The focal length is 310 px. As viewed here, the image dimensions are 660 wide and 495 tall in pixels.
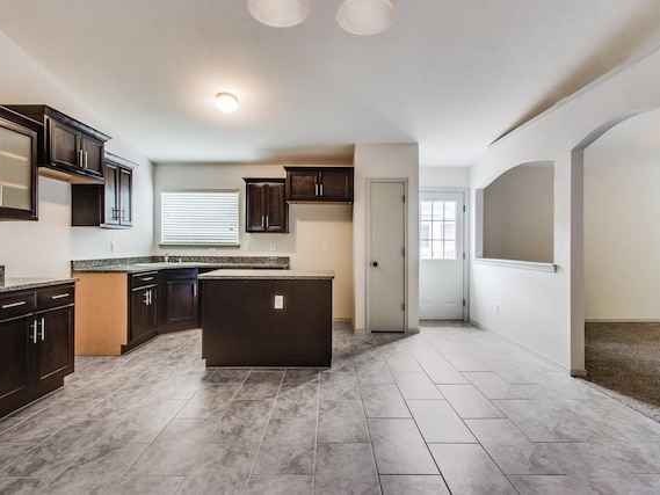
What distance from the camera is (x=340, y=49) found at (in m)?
3.02

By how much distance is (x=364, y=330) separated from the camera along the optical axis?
4673 millimetres

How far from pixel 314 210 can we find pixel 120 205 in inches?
112

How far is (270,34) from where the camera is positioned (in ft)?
9.51

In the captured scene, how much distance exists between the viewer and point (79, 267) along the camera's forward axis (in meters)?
3.84

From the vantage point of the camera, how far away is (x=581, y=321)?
3094mm

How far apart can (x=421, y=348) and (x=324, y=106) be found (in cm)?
331

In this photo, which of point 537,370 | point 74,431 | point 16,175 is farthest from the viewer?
point 537,370

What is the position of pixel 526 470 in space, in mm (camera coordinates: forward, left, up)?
(1767, -1126, -1276)

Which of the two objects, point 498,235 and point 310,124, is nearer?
point 310,124

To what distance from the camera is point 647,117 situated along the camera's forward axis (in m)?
3.62

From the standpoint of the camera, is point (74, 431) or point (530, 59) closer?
point (74, 431)

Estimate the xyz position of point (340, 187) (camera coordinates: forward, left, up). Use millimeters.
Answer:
(4771, -166, 930)

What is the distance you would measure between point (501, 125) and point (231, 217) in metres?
4.41

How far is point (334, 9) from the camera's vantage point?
2.63m

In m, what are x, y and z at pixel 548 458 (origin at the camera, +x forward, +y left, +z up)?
(1.86, -1.32, -1.28)

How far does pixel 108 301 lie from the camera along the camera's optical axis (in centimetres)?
381

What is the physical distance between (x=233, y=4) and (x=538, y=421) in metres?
4.09

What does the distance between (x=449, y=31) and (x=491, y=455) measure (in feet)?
11.0

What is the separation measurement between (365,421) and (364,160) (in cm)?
355

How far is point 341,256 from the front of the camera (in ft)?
17.8

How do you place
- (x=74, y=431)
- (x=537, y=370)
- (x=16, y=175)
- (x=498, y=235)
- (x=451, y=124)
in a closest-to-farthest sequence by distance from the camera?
(x=74, y=431)
(x=16, y=175)
(x=537, y=370)
(x=451, y=124)
(x=498, y=235)

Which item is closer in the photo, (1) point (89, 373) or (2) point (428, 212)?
(1) point (89, 373)
